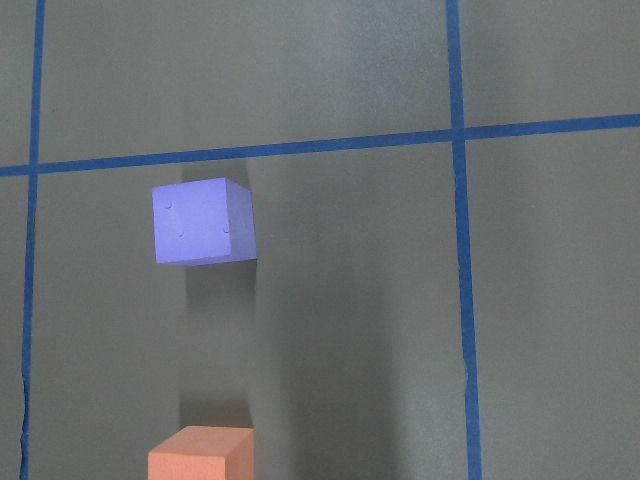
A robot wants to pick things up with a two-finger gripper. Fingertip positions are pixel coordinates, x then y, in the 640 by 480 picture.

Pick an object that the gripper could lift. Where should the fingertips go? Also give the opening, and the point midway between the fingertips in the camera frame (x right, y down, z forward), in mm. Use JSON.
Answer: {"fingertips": [[198, 276], [209, 175]], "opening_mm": 85, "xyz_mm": [-96, -10, 381]}

